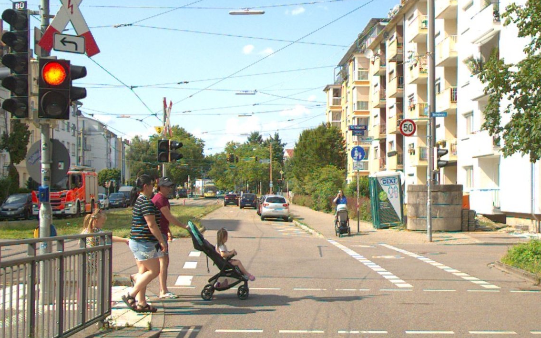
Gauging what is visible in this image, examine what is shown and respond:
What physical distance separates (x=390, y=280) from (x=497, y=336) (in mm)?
5592

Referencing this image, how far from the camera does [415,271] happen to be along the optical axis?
15.2m

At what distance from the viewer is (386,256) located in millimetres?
18961

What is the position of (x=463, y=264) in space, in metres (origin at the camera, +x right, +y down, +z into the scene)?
(4.24, 2.00, 16.70)

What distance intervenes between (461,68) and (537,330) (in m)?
35.5

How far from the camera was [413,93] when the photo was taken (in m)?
55.2

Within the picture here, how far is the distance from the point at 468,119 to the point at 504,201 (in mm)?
8181

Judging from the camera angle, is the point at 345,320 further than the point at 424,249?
No

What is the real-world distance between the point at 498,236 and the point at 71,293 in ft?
73.1

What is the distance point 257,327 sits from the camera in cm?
857

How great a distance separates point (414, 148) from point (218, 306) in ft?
141

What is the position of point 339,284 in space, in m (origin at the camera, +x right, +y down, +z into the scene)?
(1.16, 1.85, 12.88)

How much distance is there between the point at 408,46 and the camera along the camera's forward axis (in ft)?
185

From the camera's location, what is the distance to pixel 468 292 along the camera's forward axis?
11.7 m

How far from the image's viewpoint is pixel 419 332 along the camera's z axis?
820 cm

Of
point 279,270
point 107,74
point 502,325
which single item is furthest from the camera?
point 279,270

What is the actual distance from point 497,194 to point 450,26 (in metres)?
12.5

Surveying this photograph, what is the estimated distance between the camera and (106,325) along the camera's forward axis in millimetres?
8124

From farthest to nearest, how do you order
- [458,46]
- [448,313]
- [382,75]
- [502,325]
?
[382,75], [458,46], [448,313], [502,325]

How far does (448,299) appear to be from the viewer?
35.4 feet

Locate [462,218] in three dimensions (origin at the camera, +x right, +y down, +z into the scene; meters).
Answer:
(7.53, 1.83, 29.79)

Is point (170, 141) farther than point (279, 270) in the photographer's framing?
Yes
